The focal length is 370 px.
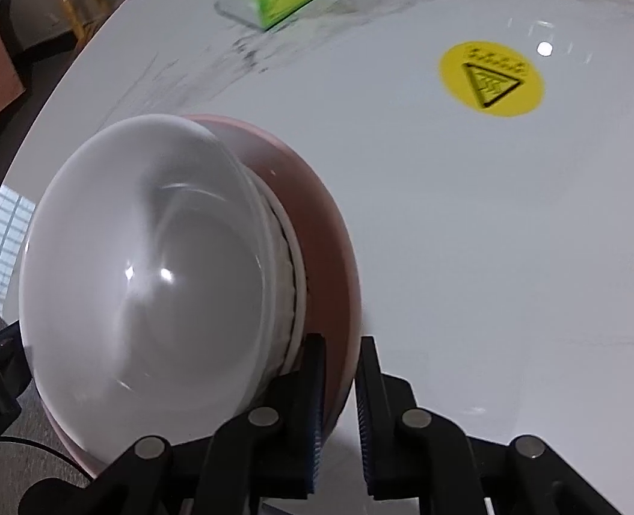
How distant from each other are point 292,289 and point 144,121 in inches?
3.08

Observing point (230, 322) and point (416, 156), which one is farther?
point (416, 156)

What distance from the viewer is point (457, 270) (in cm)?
23.4

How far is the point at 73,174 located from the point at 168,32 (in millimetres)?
395

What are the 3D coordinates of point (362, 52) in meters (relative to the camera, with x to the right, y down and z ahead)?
(0.041, -0.194, 0.309)

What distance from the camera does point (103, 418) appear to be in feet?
0.387

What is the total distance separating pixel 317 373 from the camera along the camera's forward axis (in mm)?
96

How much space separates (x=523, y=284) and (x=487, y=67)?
0.658 feet

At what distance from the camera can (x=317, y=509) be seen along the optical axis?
205mm

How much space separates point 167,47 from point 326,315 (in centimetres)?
42.9

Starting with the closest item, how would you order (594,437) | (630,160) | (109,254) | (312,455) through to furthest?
(312,455) < (109,254) < (594,437) < (630,160)

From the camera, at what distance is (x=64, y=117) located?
1.297ft

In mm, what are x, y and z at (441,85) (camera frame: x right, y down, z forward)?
(106, -149, 281)

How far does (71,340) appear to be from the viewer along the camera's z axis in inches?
5.02

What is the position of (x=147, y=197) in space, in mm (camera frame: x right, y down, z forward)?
(-71, -25, 141)

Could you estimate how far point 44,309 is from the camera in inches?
4.74

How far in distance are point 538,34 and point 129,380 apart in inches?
17.46

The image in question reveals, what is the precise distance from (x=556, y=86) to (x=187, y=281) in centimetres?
33.7

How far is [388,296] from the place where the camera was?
23.9cm

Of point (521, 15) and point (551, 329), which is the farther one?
point (521, 15)

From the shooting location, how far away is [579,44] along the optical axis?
0.268 metres

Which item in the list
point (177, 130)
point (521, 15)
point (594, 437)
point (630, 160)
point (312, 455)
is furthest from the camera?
point (521, 15)

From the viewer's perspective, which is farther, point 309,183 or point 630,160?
point 630,160
